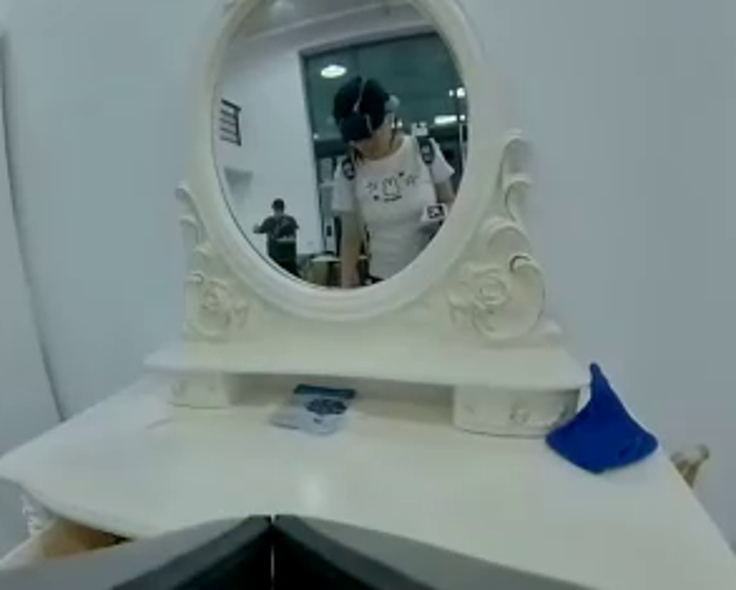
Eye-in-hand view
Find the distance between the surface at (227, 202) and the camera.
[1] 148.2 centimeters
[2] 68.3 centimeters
2
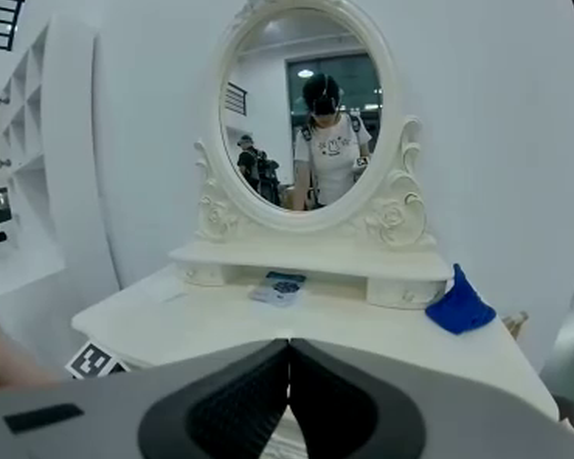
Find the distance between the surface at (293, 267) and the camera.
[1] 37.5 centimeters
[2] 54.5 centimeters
2
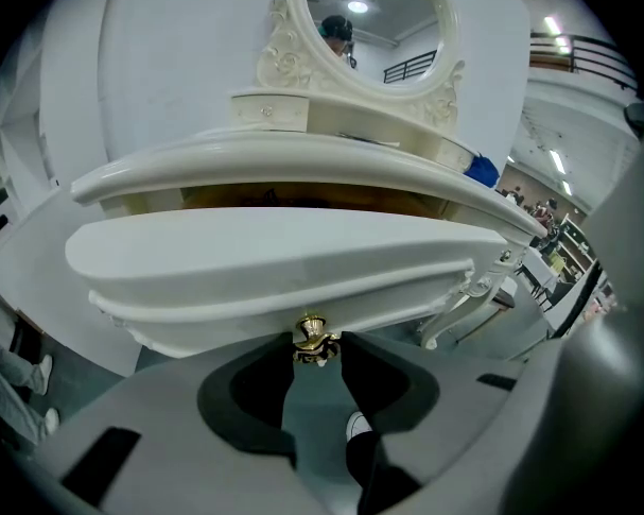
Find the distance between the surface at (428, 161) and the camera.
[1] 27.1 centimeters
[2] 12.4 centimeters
2
